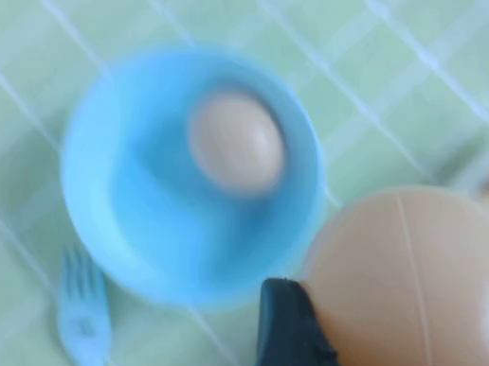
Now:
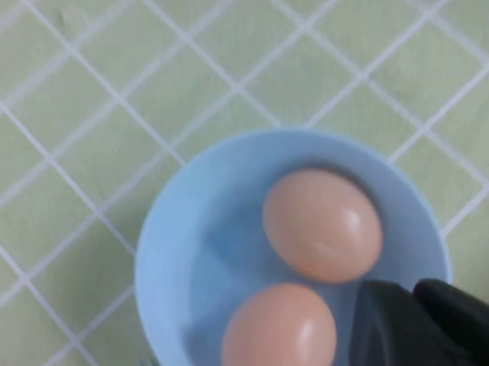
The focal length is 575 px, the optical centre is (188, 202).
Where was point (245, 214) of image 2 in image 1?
[172, 132]
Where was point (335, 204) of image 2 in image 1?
[247, 123]
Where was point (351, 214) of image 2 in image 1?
[258, 132]
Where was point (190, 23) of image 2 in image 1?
out of view
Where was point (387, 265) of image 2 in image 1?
[286, 179]
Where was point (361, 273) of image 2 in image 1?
[263, 184]
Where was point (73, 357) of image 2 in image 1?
[9, 250]
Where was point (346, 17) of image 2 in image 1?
out of view
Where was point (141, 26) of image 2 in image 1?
out of view
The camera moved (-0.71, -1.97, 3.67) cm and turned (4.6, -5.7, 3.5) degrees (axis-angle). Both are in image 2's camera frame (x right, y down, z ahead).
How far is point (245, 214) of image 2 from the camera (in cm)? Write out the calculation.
Same point in image 1: (172, 132)
Lens distortion: small
Without the rotation = (172, 132) rotated by (-4.6, 5.7, -3.5) degrees = (226, 178)
Parallax in y = 178 - 214 = -36 px
Pixels from centre = 178 - 202 = -24 px
Depth = (focal length * move down - pixels from centre * move ahead) / parallax = (575 * (-1.97) - (-24) * 3.67) / (-36) = (-1132.75 - (-88.08)) / (-36) = -1044.67 / (-36) = 29.0 cm
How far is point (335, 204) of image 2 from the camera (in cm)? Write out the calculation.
Same point in image 1: (247, 123)
Lens distortion: small
Without the rotation = (247, 123) rotated by (-4.6, 5.7, -3.5) degrees = (301, 164)
Parallax in y = 164 - 204 = -40 px
Pixels from centre = 164 - 202 = -38 px
Depth = (focal length * move down - pixels from centre * move ahead) / parallax = (575 * (-1.97) - (-38) * 3.67) / (-40) = (-1132.75 - (-139.46)) / (-40) = -993.29 / (-40) = 24.8 cm
